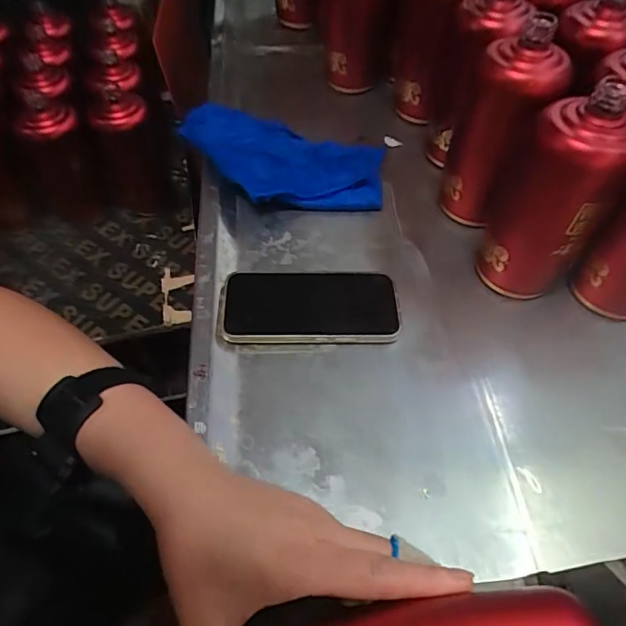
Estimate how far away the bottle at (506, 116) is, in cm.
44.9
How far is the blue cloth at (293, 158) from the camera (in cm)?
52.0
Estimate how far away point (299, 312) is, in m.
0.418
